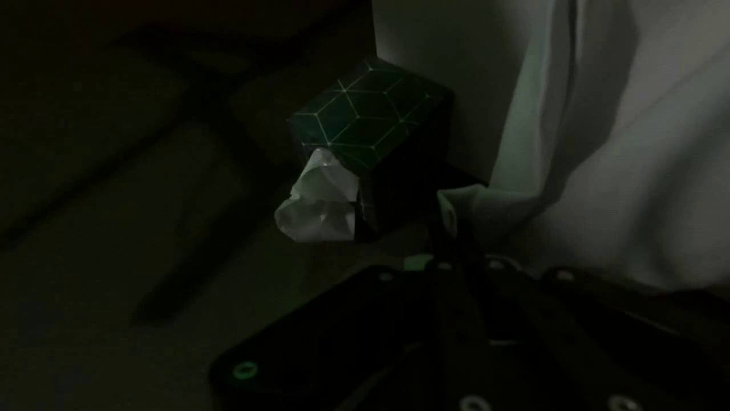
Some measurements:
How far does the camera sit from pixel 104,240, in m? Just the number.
0.520
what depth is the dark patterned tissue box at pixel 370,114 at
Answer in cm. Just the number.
41.7
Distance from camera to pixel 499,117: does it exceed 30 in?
no
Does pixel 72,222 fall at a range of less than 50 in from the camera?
yes
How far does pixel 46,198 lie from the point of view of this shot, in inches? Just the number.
22.5
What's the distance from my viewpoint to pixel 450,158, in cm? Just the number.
50.9
